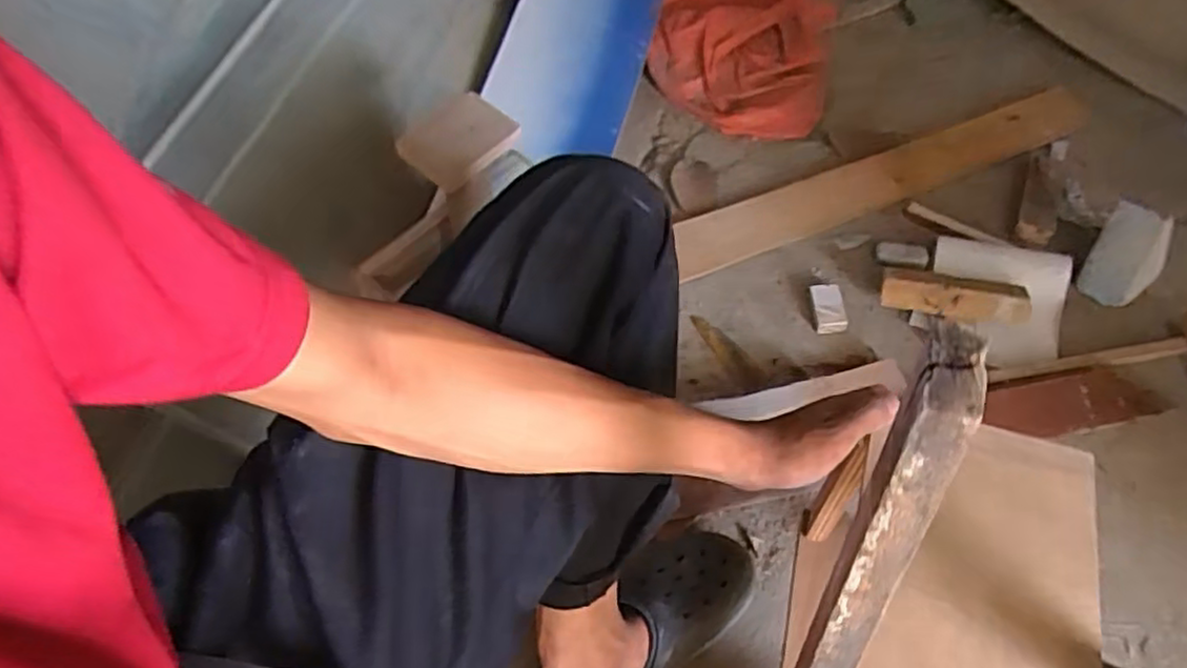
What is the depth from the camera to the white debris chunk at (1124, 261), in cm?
98.4
